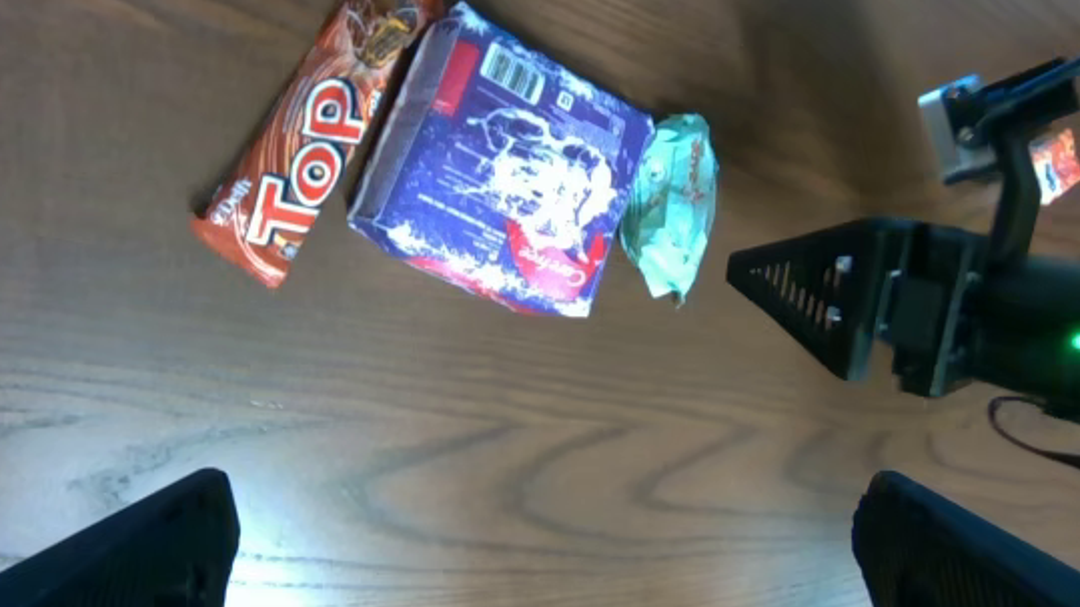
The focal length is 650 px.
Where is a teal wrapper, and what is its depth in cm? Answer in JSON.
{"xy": [666, 225], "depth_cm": 38.2}
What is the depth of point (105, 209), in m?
0.293
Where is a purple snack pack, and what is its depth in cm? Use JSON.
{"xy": [495, 185], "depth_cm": 31.6}
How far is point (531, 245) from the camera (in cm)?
32.9
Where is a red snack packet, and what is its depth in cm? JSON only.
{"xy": [255, 219], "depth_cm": 30.1}
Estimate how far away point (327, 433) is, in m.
0.343
